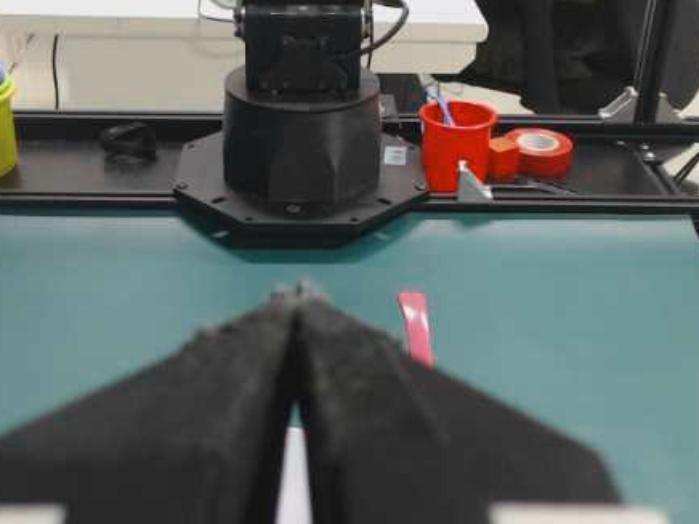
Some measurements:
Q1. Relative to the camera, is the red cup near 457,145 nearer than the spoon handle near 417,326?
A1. Nope

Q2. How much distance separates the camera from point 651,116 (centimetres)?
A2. Close to 93.7 cm.

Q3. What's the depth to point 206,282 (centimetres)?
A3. Point 206,282 sits about 65.1 cm away.

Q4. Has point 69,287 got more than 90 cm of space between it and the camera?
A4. Nope

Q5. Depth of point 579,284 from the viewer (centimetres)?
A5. 69.4 cm.

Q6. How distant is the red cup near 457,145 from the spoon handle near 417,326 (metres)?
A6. About 0.261 m apart.

